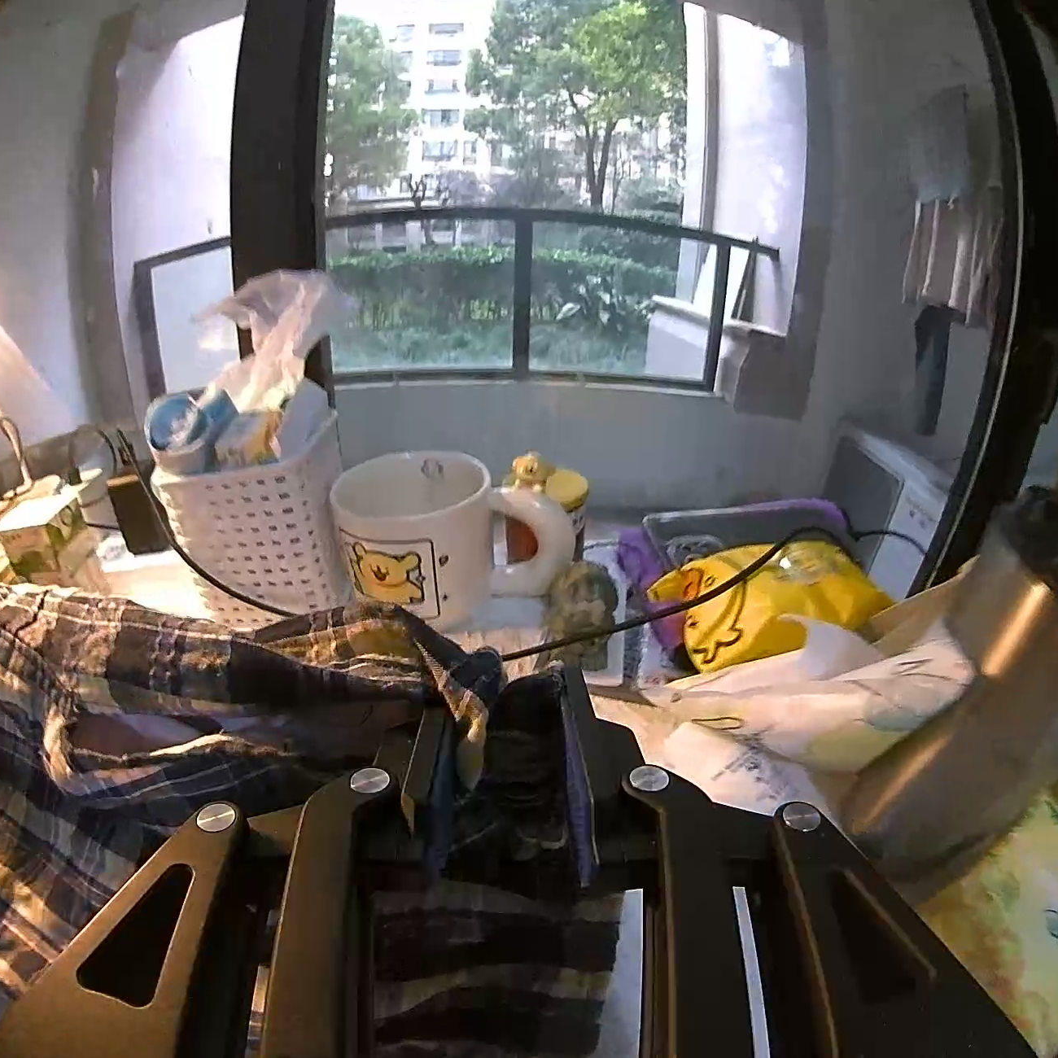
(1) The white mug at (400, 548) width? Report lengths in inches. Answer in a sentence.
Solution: The white mug at (400, 548) is approximately 4.8 in in width.
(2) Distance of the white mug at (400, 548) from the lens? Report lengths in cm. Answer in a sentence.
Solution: Along the camera's viewing axis, the white mug at (400, 548) is 26.5 cm out.
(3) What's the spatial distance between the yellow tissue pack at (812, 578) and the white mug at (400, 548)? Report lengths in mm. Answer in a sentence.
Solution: In the real scene, the yellow tissue pack at (812, 578) and the white mug at (400, 548) are separated by 213 mm, point to point.
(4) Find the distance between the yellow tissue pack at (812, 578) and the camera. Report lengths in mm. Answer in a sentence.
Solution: From the lens, the yellow tissue pack at (812, 578) is about 210 mm away.
